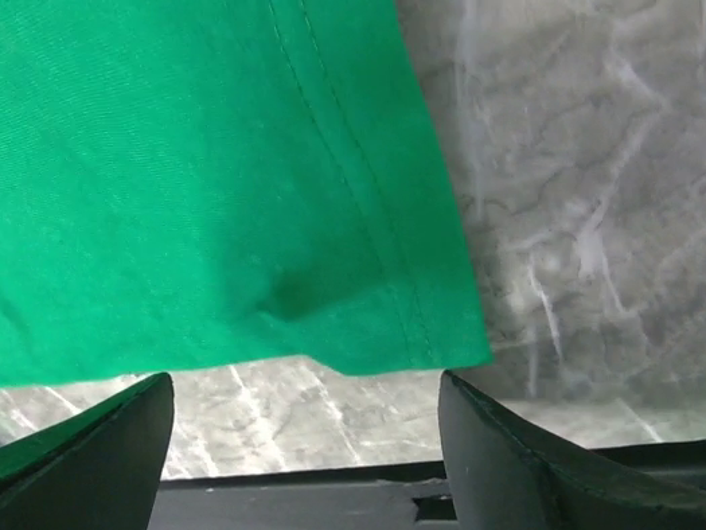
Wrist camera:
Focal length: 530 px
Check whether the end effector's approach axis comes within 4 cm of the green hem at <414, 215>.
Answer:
Nope
